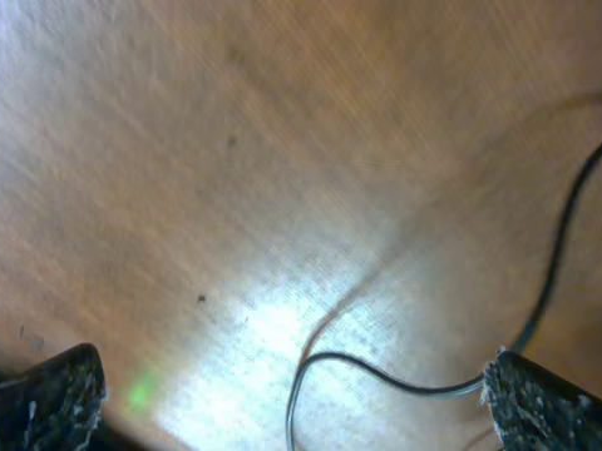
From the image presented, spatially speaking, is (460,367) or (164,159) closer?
(164,159)

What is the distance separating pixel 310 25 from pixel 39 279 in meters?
0.17

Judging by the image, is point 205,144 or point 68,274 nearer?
point 205,144

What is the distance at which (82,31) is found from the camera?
13.7 cm

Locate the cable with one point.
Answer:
(556,251)

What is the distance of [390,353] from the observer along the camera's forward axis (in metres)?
0.21

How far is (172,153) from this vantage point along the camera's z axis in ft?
0.52

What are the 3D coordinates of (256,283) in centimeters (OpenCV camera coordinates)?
(-2.0, 2.7, 18.8)

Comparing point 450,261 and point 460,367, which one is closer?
point 450,261

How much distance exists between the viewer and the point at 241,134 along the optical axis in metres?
0.15

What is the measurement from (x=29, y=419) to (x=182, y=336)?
142 mm

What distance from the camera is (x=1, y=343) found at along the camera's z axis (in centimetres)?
21.8

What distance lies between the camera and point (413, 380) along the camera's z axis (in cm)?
21.6

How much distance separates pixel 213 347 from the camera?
0.21 metres

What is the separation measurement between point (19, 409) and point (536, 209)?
17.3cm

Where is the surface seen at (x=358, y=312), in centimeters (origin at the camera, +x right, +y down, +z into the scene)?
(2.7, 4.1, 19.4)

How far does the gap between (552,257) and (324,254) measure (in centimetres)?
9.7

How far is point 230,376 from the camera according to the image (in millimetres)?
222
